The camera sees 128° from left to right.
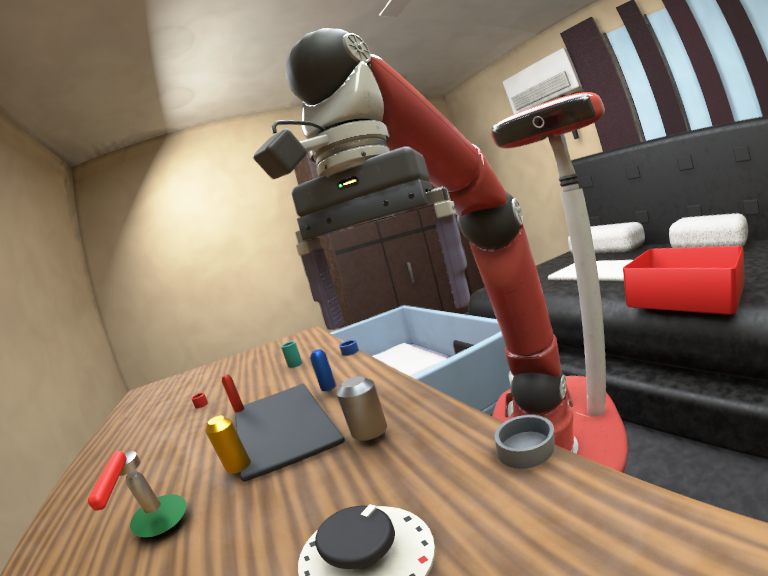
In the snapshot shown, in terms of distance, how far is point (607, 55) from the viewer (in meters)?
2.06

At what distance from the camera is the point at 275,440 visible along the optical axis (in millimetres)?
415

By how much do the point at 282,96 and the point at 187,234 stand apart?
169.2cm

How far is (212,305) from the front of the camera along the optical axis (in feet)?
10.24

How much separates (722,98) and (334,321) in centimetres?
307.6

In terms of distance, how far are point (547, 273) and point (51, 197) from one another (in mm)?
4015

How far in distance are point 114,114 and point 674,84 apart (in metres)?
4.59

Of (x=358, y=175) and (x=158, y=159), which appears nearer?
(x=358, y=175)

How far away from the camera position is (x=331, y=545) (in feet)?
0.64

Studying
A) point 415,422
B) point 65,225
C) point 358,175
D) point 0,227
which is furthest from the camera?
point 65,225

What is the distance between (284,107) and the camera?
332.0cm

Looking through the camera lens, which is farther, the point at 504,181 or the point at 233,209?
the point at 504,181

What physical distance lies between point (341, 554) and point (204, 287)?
11.121ft

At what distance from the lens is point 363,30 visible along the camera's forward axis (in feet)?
7.29

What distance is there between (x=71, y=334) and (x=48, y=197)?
3.932ft

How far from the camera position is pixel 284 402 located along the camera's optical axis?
537 millimetres

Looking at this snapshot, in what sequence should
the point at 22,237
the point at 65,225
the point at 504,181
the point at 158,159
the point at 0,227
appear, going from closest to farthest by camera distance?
the point at 0,227 → the point at 22,237 → the point at 65,225 → the point at 158,159 → the point at 504,181

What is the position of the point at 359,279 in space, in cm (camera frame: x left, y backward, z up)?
(22.0, -308.2, 7.6)

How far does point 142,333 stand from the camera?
281.1 centimetres

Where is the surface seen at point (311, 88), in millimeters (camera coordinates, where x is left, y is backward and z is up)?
(60, -249, 166)

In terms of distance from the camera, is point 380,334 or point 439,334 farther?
point 380,334

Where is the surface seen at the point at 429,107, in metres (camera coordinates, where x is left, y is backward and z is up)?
(-0.048, -0.323, 0.189)

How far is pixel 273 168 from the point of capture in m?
0.21
